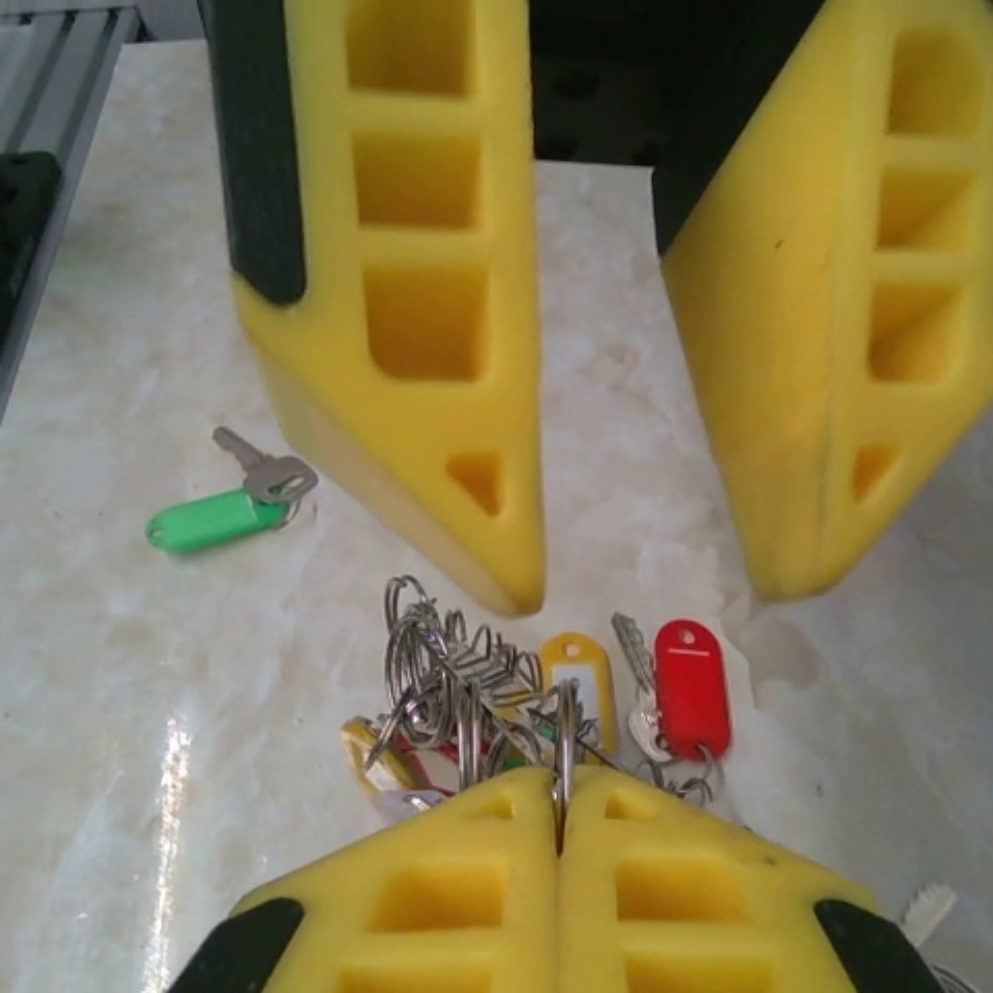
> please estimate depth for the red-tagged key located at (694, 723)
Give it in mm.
Looking through the camera, the red-tagged key located at (694, 723) is about 244 mm away.
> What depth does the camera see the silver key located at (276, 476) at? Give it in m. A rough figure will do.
Along the camera's viewing axis, the silver key located at (276, 476) is 0.31 m out.
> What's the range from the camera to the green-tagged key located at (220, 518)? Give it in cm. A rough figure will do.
The green-tagged key located at (220, 518) lies at roughly 29 cm from the camera.
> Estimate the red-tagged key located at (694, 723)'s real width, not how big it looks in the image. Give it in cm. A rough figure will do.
The red-tagged key located at (694, 723) has a width of 2 cm.
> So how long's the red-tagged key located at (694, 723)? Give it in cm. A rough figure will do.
At its longest, the red-tagged key located at (694, 723) measures roughly 5 cm.
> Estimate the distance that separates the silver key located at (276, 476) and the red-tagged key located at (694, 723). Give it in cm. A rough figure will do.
The silver key located at (276, 476) and the red-tagged key located at (694, 723) sit about 18 cm from each other.
